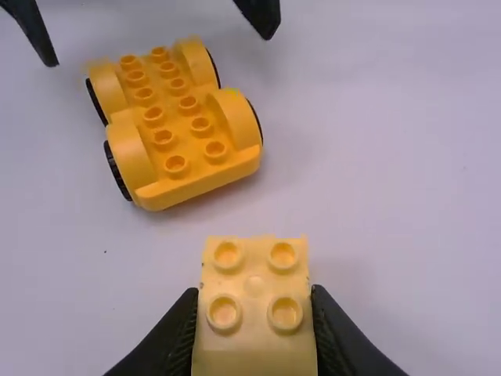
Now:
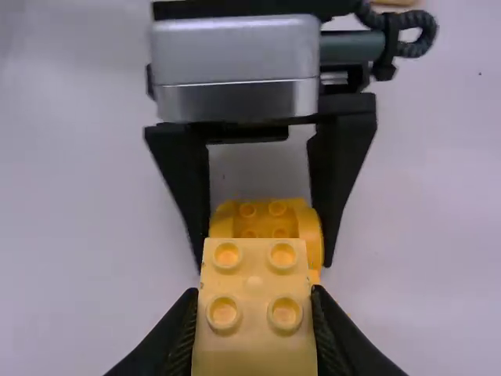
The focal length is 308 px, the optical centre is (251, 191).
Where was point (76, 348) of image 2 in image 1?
[3, 218]
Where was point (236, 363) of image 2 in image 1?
moved
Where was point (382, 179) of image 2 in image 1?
[313, 38]
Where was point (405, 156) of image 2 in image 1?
[332, 19]
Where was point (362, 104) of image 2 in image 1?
out of view
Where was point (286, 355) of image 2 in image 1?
moved
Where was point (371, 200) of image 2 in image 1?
[305, 53]
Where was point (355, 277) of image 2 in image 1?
[300, 108]
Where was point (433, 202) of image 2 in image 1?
[367, 44]
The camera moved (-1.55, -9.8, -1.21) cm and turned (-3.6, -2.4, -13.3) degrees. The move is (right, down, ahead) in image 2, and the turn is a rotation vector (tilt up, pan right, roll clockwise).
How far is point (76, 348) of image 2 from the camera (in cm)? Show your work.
Same point in image 1: (3, 218)
Lens distortion: small
Corrected for the turn = (3, 218) rotated by (3.6, 2.4, 13.3) degrees = (26, 144)
Disparity in y = 144 - 348 = -204 px
Pixels from centre = 144 - 191 = -47 px
Depth = (focal length × move down - pixels from centre × move ahead) / disparity = (308 × (-9.8) - (-47) × (-1.21)) / (-204) = (-3018.4 - 56.87) / (-204) = -3075.27 / (-204) = 15.1 cm
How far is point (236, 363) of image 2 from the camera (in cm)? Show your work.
Same point in image 1: it moved, so can't triangulate
Depth ≈ 7.6 cm
